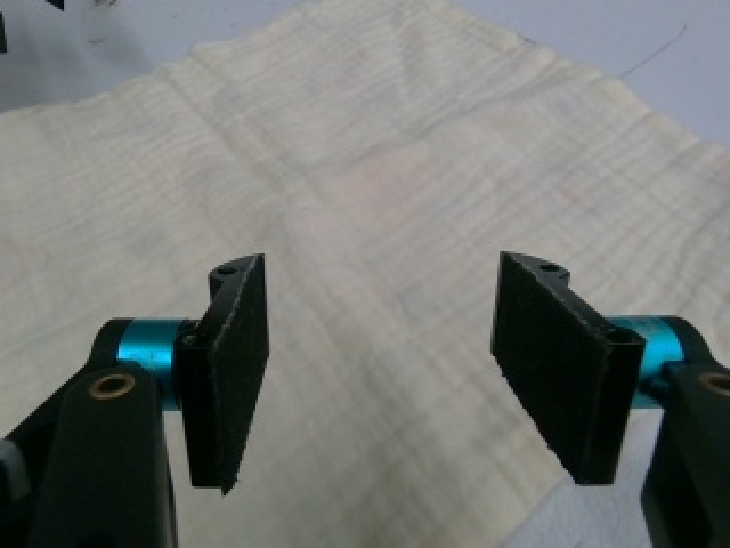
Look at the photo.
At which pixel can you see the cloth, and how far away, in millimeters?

(361,195), 214 millimeters

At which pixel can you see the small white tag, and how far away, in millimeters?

Not in this picture

